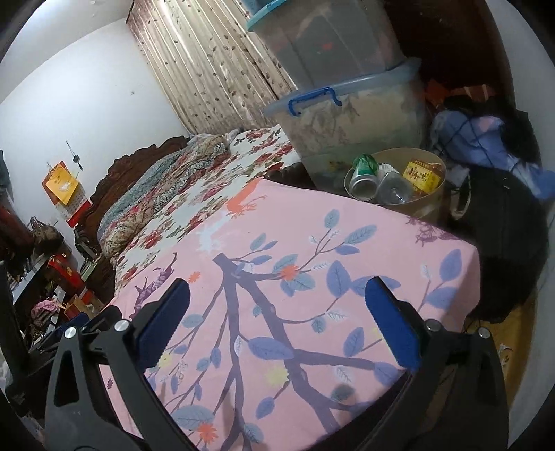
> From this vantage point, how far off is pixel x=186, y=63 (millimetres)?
1504 millimetres
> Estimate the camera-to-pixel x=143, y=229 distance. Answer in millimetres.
1302 millimetres
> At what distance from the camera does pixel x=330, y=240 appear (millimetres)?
298 millimetres
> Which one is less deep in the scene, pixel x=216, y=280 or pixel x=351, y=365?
pixel x=351, y=365
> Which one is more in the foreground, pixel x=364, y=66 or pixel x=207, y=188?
pixel x=364, y=66
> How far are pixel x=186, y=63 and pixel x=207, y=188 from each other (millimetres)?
1447 millimetres
